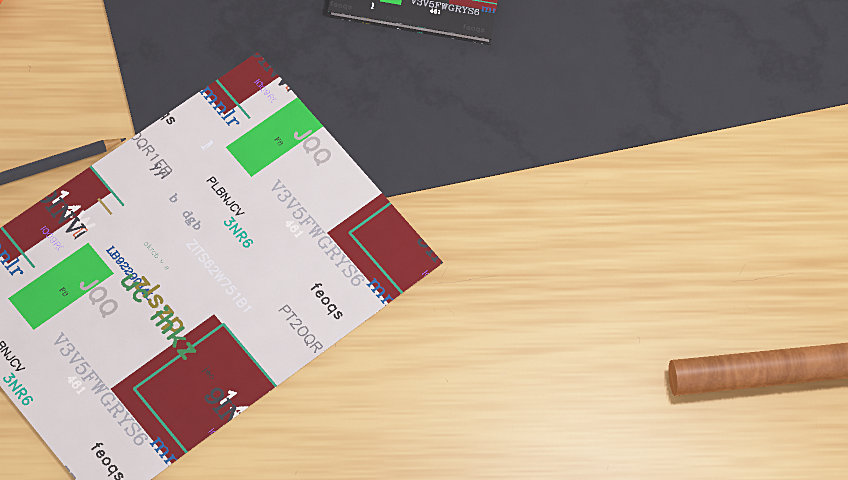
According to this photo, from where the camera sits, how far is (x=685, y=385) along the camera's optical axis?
1.70m

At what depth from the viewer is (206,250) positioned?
173.0cm

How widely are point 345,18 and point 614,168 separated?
8.88 inches

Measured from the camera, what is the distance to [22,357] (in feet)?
5.53

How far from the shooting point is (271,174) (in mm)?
1758

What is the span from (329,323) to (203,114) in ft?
0.60

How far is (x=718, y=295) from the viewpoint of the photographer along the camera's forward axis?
1754mm

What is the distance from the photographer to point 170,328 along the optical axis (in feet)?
5.59

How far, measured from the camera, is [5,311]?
1.70 metres

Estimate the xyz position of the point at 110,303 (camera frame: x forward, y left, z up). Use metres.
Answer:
(1.708, 0.216, -0.044)

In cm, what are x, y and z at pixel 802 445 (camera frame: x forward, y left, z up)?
(171.4, -26.2, -14.2)

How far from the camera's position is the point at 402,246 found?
1.75m

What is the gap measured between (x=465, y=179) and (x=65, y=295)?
295 millimetres

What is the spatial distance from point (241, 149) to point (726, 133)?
35.3 centimetres

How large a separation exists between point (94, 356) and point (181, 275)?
84mm

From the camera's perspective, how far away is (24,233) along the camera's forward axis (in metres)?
1.72

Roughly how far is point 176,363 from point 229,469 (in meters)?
0.08

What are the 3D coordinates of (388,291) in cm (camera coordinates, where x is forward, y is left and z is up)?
(173.0, 2.5, -3.6)
